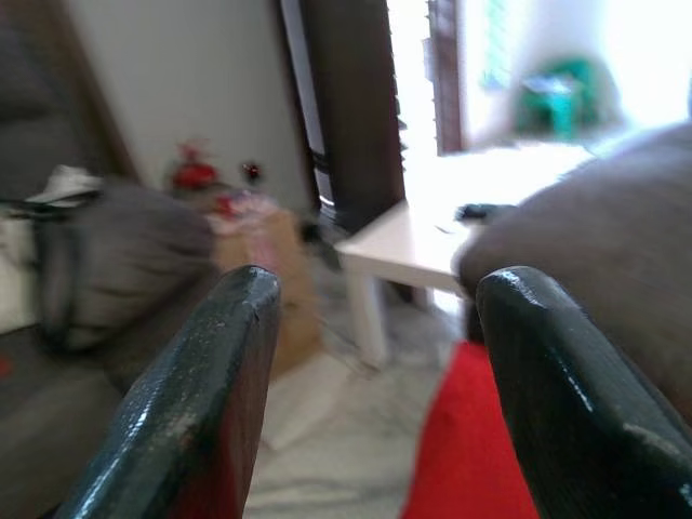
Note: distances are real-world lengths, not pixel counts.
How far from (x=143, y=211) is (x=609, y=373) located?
2.614ft

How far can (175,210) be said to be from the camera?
761 mm

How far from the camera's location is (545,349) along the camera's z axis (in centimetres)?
7.0

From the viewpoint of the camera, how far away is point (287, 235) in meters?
1.019

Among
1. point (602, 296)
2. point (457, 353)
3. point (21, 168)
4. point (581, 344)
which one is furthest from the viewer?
point (21, 168)

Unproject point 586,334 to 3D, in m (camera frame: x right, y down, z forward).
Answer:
(0.037, 0.012, 0.068)

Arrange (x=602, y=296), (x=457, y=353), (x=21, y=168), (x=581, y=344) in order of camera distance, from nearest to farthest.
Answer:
(x=581, y=344) < (x=602, y=296) < (x=457, y=353) < (x=21, y=168)

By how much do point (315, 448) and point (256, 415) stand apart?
0.916 metres

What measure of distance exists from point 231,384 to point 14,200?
104.2cm

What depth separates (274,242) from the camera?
100.0 cm

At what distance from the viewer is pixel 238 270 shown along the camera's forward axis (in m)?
0.094

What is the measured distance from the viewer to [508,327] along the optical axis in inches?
3.37

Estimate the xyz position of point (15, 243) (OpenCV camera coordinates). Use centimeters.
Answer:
(-52.9, -2.2, 68.9)

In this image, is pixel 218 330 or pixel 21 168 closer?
pixel 218 330

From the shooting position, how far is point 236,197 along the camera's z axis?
0.964m

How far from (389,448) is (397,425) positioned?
0.056 meters

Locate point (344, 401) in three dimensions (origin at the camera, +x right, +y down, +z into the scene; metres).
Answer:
(-0.013, 0.332, 1.010)

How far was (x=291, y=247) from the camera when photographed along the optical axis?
3.400 ft

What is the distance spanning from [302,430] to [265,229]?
1.477 ft

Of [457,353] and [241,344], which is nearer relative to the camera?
[241,344]

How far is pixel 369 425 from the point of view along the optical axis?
941 millimetres

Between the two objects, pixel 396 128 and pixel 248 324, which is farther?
pixel 396 128

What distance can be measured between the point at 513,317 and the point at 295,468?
2.984 ft
